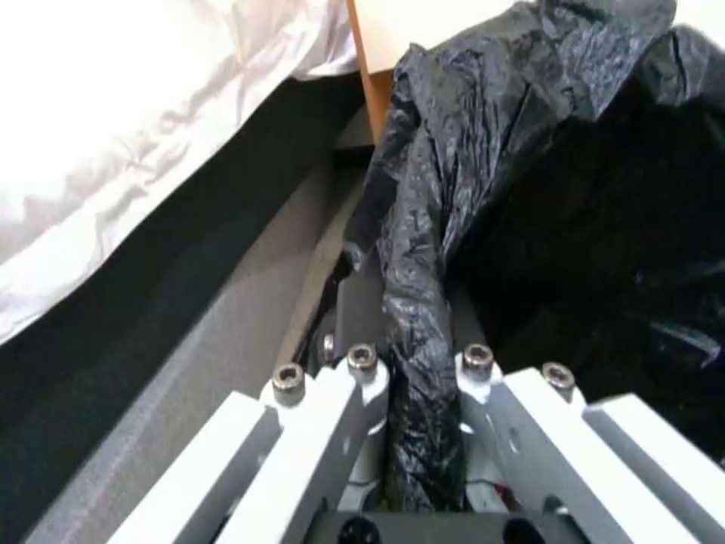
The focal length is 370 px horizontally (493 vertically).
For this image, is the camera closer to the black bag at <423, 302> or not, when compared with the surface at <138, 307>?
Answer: Yes.
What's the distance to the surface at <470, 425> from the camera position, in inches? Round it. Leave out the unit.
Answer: 4
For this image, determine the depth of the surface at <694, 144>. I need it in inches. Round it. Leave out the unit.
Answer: 5
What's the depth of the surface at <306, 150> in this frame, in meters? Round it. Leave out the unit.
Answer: 0.63
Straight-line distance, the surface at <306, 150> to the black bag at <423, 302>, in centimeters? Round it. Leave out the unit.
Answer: 57
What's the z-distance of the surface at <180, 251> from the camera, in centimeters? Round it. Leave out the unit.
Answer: 41
